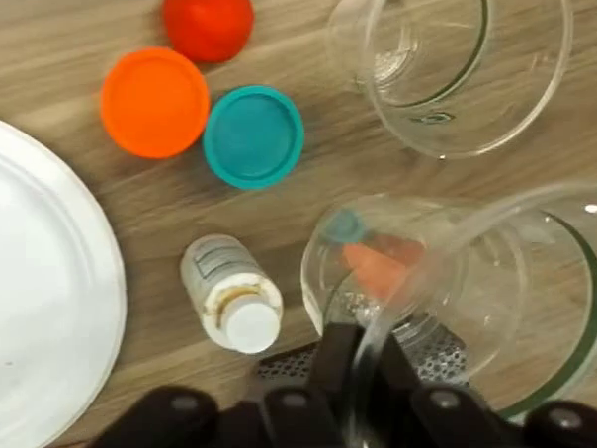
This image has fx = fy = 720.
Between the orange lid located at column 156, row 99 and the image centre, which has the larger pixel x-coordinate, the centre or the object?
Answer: the centre
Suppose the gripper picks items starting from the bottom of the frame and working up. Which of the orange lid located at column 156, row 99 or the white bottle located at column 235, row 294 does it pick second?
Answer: the orange lid
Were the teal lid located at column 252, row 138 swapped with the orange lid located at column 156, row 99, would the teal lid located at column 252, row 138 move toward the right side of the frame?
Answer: no
